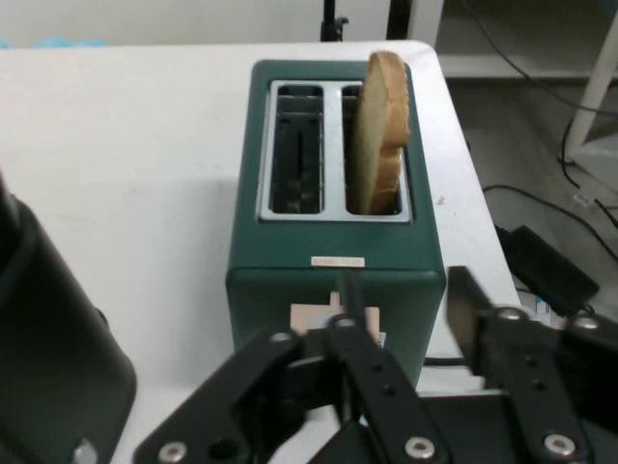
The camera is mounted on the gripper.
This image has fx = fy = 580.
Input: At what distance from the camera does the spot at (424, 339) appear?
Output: It's about 37.0 centimeters away.
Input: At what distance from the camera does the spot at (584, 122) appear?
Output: It's about 127.7 centimeters away.
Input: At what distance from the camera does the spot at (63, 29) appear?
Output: It's about 114.5 centimeters away.
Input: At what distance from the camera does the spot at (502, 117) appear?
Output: It's about 149.2 centimeters away.
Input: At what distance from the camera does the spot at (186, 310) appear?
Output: It's about 49.1 centimeters away.
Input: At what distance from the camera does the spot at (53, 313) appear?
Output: It's about 31.9 centimeters away.
